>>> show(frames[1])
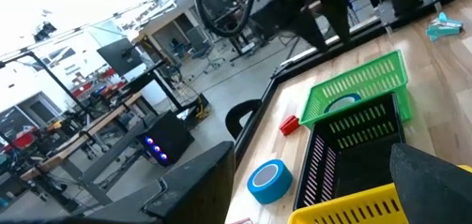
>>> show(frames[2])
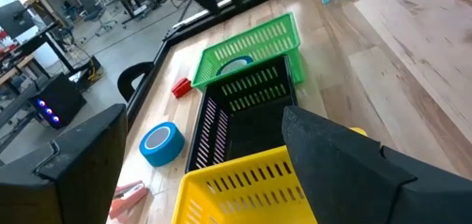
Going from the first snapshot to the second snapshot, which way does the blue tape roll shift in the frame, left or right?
left
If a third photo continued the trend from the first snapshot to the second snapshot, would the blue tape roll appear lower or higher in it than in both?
higher
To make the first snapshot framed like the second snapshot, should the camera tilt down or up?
down
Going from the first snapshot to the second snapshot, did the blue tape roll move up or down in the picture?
up
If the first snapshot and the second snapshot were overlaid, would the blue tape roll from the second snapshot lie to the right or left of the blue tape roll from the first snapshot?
left
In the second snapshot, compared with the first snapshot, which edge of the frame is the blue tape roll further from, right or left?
right
